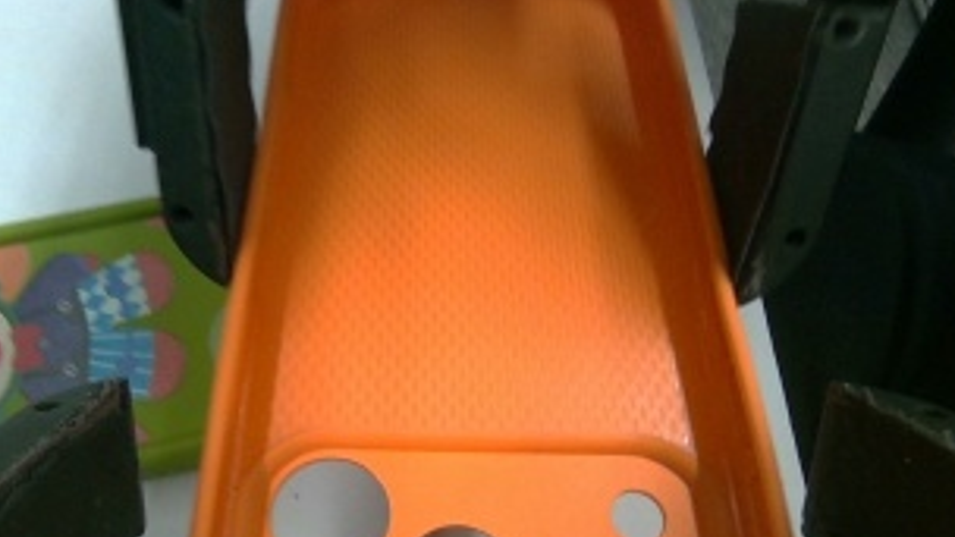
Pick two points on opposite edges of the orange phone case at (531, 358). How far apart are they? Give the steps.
Actual size: about 6.6 cm
Opposite edges: (221, 358), (749, 358)
Size in pixels = 749 - 221 = 528 px
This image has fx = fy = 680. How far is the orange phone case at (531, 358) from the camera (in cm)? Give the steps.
Depth = focal length * actual size / size in pixels = 680 * 6.6 / 528 = 8.5 cm
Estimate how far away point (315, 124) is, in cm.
11.3
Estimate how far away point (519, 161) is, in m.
0.110
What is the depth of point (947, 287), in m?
0.302
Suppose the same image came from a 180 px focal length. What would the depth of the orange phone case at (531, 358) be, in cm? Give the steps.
Depth = focal length * actual size / size in pixels = 180 * 6.6 / 528 = 2.2 cm
